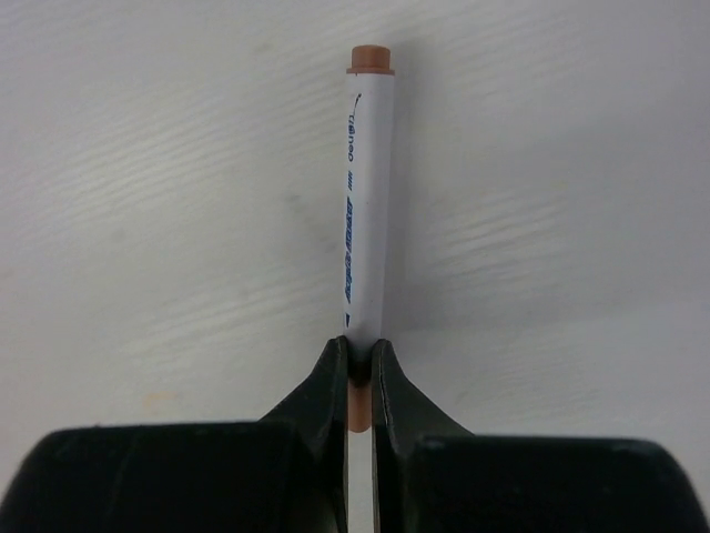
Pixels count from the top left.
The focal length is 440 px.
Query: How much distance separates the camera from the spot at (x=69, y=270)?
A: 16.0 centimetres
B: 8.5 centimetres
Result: A
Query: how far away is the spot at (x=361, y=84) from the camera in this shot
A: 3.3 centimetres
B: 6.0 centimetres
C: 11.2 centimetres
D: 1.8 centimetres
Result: C
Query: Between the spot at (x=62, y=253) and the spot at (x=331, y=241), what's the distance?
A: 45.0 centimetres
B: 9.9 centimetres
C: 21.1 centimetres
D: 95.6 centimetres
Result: B
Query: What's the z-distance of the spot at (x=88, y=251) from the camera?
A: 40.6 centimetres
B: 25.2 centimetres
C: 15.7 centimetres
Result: C
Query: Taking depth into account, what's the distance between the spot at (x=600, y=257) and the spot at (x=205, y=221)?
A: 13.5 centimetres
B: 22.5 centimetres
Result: A
